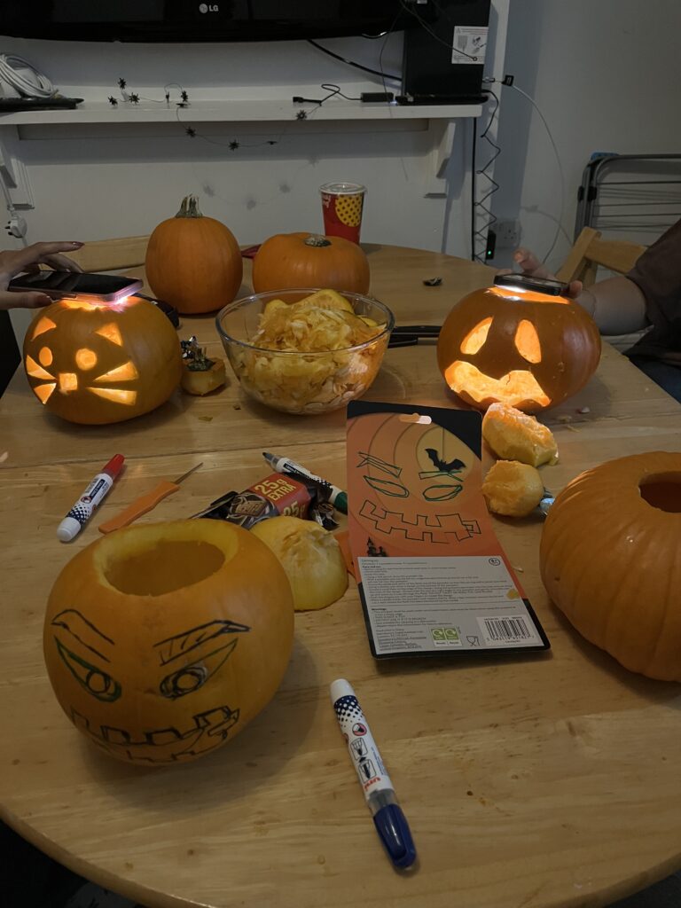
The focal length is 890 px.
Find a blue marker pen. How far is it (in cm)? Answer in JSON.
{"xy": [372, 777], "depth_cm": 63.1}
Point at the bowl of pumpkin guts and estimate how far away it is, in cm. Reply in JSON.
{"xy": [305, 347], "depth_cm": 102.7}
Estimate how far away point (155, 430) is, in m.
1.025
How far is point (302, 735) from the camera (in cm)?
66.4
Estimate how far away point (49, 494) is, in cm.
89.9
